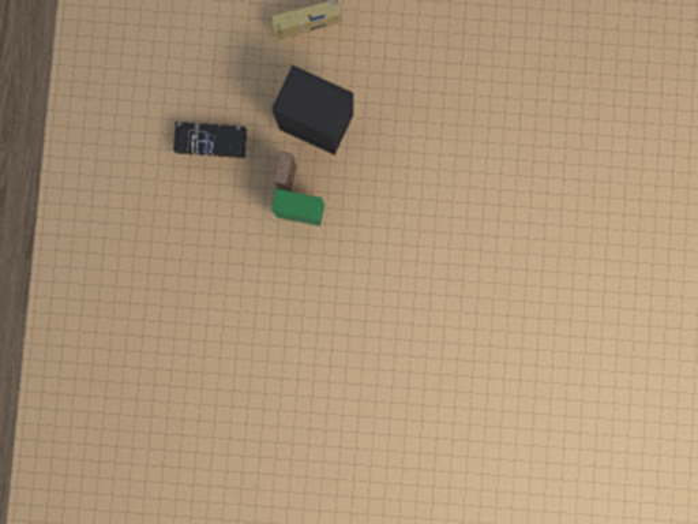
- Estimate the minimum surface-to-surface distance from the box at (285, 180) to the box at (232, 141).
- 5cm
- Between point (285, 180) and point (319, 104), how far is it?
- 9cm
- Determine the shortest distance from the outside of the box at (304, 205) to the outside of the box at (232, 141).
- 6cm
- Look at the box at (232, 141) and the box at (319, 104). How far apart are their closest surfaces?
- 4cm
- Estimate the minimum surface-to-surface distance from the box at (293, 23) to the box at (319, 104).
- 6cm
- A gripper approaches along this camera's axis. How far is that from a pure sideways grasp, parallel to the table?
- 86 deg
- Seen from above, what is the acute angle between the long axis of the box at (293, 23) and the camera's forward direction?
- 75 deg
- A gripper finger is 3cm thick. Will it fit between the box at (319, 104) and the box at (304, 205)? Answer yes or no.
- yes
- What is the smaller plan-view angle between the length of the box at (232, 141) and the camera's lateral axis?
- 4 deg
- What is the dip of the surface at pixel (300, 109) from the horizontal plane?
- 0 deg
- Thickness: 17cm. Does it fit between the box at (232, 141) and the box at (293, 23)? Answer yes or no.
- no
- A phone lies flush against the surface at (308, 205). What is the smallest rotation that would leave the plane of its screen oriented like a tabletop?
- 0 deg
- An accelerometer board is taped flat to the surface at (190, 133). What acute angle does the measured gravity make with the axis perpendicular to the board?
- 0 deg
